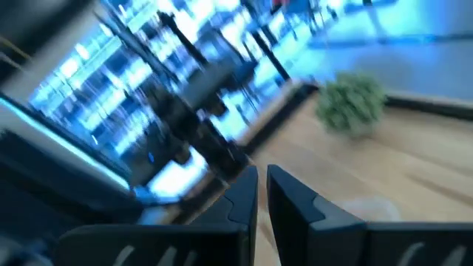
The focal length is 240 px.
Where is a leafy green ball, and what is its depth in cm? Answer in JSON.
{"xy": [352, 96], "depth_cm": 48.6}
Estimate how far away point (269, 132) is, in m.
0.826
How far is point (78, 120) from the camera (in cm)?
304.8
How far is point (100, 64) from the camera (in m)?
2.977
